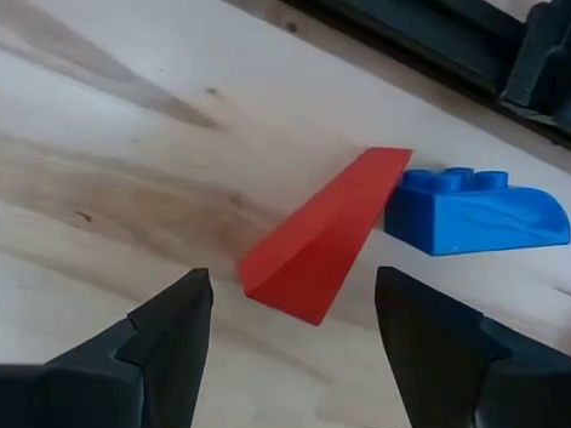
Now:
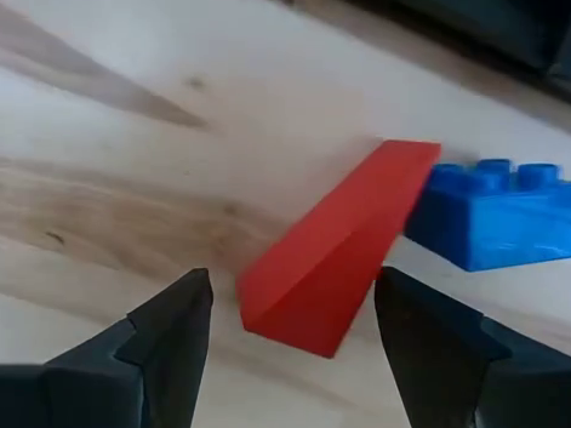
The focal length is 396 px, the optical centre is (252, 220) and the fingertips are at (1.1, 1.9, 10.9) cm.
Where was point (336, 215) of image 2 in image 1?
[326, 205]
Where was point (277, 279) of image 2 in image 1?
[275, 256]
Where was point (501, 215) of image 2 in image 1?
[460, 210]
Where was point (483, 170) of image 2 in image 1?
[447, 174]
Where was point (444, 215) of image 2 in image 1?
[413, 209]
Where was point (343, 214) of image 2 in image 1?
[332, 203]
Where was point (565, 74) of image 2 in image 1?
[511, 99]
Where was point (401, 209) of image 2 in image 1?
[378, 203]
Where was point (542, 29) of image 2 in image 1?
[495, 63]
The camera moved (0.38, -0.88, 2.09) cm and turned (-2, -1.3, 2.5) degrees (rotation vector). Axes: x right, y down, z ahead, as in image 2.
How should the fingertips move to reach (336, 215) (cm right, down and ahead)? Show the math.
Same point in image 1: (326, 205)
Lens distortion: small
With the camera's turn undone = (326, 205) rotated by (2, 1.3, -2.5) degrees = (334, 188)
Disparity in y = 188 − 215 = -27 px
Pixels from centre = 188 − 220 = -32 px
Depth = (focal length × move down − pixels from centre × move ahead) / disparity = (396 × (-0.88) − (-32) × 2.09) / (-27) = (-348.48 − (-66.88)) / (-27) = -281.6 / (-27) = 10.4 cm
Right of the camera = (x − centre x) × depth / focal length = (336 − 252) × 10.4 / 396 = 2.2 cm
Down from the camera = (y − centre y) × depth / focal length = (215 − 220) × 10.4 / 396 = -0.1 cm
Offset = (right, down, depth) − fingertips = (2.2, -0.1, 10.4) − (1.1, 1.9, 10.9) = (1.1, -2.0, -0.5) cm
Between the fingers? no
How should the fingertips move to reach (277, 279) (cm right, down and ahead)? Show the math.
Same point in image 1: (275, 256)
Lens distortion: small
With the camera's turn undone = (275, 256) rotated by (2, 1.3, -2.5) degrees = (285, 241)
Disparity in y = 241 − 279 = -38 px
Pixels from centre = 241 − 220 = 21 px
Depth = (focal length × move down − pixels from centre × move ahead) / disparity = (396 × (-0.88) − 21 × 2.09) / (-38) = (-348.48 − 43.89) / (-38) = -392.37 / (-38) = 10.3 cm
Right of the camera = (x − centre x) × depth / focal length = (277 − 252) × 10.3 / 396 = 0.7 cm
Down from the camera = (y − centre y) × depth / focal length = (279 − 220) × 10.3 / 396 = 1.5 cm
Offset = (right, down, depth) − fingertips = (0.7, 1.5, 10.3) − (1.1, 1.9, 10.9) = (-0.4, -0.4, -0.6) cm
Between the fingers? yes
